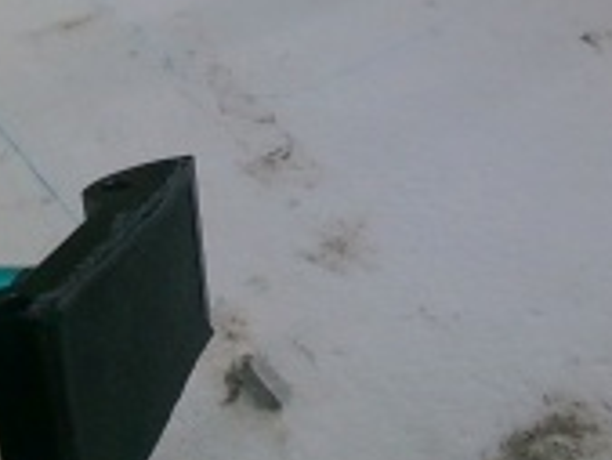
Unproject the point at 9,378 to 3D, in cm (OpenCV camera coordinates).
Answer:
(-2.6, 1.3, 7.6)

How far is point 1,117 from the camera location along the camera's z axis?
0.802ft

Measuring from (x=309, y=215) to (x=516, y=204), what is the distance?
0.183 feet

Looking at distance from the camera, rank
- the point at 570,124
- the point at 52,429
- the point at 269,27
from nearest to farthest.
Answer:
the point at 52,429 → the point at 570,124 → the point at 269,27

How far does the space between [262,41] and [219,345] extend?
121 millimetres

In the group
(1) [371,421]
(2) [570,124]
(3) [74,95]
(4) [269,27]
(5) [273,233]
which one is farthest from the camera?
(4) [269,27]

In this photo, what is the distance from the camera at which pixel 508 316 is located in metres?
0.185

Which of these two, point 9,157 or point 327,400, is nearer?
point 327,400

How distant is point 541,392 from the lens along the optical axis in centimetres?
17.1

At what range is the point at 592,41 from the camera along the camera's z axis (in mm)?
259

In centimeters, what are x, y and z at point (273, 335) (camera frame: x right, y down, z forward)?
(-0.7, 2.4, 18.6)

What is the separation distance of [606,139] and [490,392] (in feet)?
0.314

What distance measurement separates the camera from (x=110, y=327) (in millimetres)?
85

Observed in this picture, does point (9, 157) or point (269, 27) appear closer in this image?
point (9, 157)

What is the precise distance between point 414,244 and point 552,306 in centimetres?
3.8

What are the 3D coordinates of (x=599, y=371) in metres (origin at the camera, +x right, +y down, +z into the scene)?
(0.067, 0.032, 0.173)

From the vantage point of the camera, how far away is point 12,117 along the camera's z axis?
24.4 cm

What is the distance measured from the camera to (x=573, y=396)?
0.170m

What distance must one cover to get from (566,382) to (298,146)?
0.101 metres

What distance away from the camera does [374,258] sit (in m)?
0.200

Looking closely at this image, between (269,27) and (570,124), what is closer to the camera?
(570,124)

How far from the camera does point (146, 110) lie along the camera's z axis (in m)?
0.244

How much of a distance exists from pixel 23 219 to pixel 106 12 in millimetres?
97
